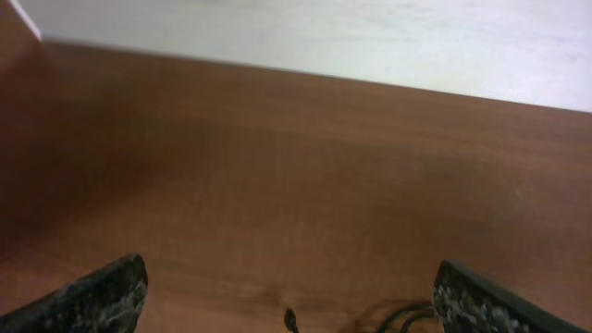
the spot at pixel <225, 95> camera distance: 53.5 cm
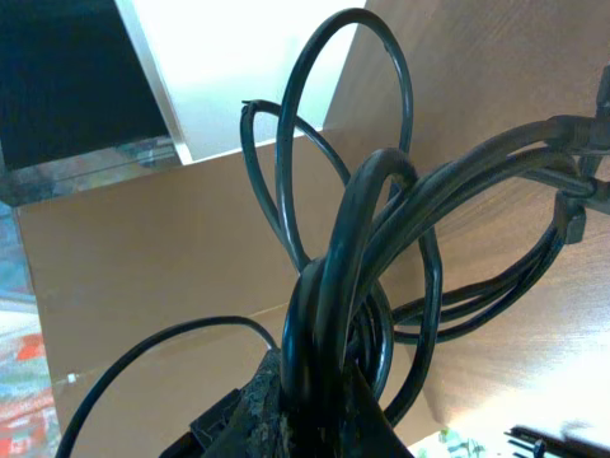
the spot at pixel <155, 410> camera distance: 88.5 cm
